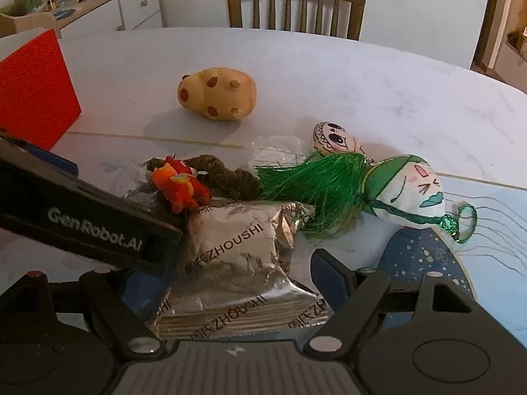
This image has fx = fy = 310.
Query: Considering the location of the small spotted toy animal at pixel [216, 92], what displacement along the camera's left/right, up/down and forward/back would the silver foil packet at pixel [232, 286] need to reach it? (Unit: cm) Use signs: + is right and down and forward. Format: JSON
Result: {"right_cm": -1.5, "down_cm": -12.7, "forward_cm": 11.3}
Query: If the gripper fingers can only open to 2 centimeters, is the small spotted toy animal too wide to fit between them? Format: JSON
Result: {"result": true}
